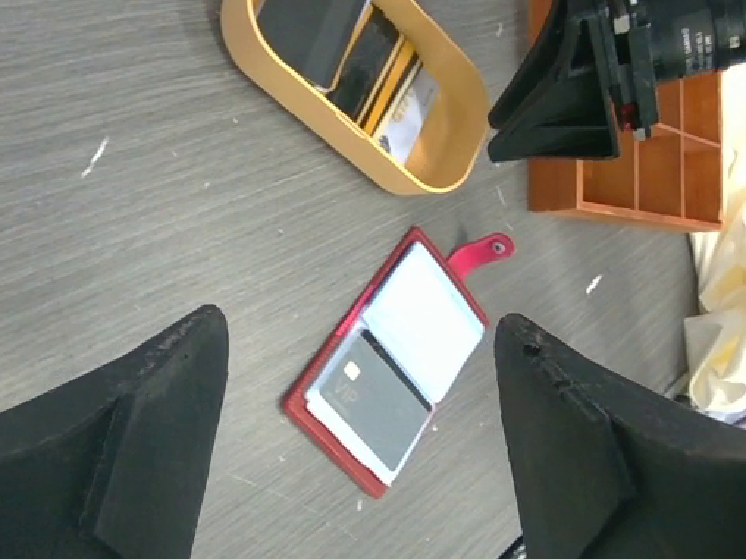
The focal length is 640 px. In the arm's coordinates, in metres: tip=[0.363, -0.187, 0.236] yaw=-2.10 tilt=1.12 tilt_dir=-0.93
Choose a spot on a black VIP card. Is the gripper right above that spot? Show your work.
Black VIP card: at (370, 392)
Spot straight below the gripper: (96, 309)
Gap right in the picture ≈ 0.170 m
Gap up in the picture ≈ -0.055 m
Picture right, in the arm's axes = (cos(yaw), sin(yaw)) = (cos(-2.10), sin(-2.10)) = (-0.505, -0.863)
Picture up, in the arm's axes = (-sin(yaw), cos(yaw)) = (0.863, -0.505)
Move = gap right · picture right + gap up · picture up = 0.170 · (-0.505, -0.863) + (-0.055) · (0.863, -0.505) = (-0.133, -0.119) m
Goal = tip + move = (0.363, -0.187) + (-0.133, -0.119) = (0.230, -0.306) m
Distance to move = √((-0.133)² + (-0.119)²) = 0.178 m
Lined up (within 0.02 m)? 0.178 ≥ 0.02, so no
